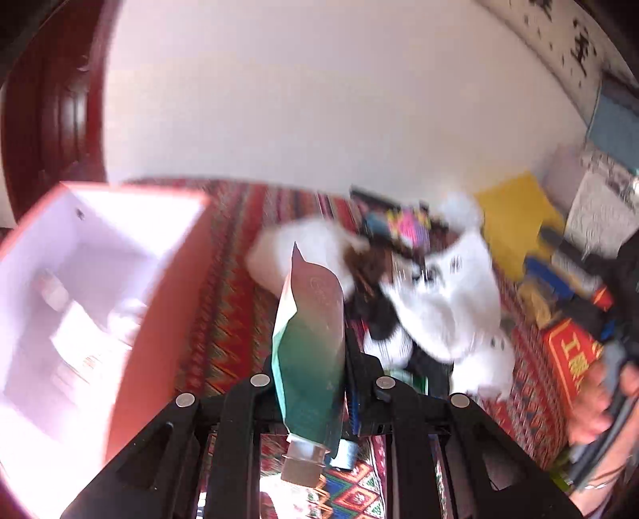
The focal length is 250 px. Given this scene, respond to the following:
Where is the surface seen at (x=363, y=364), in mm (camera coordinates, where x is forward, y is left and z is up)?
(88, -17, -36)

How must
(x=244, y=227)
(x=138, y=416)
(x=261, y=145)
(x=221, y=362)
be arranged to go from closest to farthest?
(x=138, y=416) < (x=221, y=362) < (x=244, y=227) < (x=261, y=145)

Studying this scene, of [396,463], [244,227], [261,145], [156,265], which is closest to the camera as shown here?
[396,463]

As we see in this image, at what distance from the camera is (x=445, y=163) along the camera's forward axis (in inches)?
28.54

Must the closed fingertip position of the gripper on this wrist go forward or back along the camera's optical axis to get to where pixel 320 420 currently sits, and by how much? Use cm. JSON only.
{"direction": "back", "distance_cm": 6.1}

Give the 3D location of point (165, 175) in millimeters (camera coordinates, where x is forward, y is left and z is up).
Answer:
(673, 521, 321)

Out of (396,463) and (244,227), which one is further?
(244,227)

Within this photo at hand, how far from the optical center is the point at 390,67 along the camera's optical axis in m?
0.505

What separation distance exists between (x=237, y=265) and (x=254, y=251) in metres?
0.060

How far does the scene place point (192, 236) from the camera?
268 millimetres

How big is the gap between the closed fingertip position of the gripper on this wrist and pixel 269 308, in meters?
0.262

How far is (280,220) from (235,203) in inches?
4.77

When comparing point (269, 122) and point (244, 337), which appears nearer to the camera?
point (244, 337)

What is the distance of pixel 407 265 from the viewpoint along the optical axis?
0.416 m

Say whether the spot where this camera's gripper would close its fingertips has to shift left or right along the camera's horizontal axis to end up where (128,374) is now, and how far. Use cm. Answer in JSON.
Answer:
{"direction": "left", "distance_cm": 15.0}

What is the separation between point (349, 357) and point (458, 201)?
34.42 inches

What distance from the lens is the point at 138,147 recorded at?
582 millimetres

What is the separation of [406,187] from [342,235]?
0.516 metres

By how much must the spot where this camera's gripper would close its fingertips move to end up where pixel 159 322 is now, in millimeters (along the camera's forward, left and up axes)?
(69, 156, -17)

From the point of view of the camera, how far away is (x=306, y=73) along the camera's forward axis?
1.695 feet

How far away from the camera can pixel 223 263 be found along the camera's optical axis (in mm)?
410

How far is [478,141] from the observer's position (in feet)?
2.150

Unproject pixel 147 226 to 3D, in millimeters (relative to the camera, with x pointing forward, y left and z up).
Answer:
(326, 279, 71)

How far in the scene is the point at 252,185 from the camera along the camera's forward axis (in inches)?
25.27

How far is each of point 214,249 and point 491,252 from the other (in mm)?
881

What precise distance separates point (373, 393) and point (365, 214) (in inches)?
26.00

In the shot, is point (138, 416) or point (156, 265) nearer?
point (138, 416)
